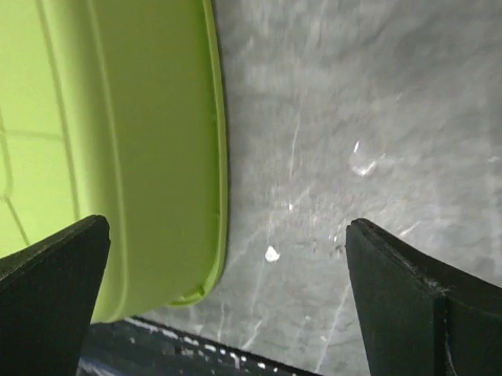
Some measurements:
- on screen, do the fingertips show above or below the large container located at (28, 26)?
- below
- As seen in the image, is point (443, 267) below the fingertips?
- yes
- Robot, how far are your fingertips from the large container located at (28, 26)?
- roughly 5.6 inches
